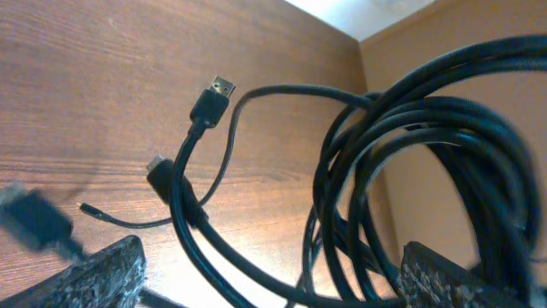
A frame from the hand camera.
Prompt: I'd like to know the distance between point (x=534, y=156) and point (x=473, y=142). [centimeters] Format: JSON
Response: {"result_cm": 71}

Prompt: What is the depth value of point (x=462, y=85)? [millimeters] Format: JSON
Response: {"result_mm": 717}

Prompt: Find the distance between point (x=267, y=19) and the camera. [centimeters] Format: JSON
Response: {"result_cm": 62}

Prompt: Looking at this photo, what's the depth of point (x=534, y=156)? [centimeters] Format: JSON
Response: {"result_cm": 62}

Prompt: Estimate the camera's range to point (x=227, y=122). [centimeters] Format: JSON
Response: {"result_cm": 49}

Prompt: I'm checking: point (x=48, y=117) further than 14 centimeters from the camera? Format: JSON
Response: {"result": true}

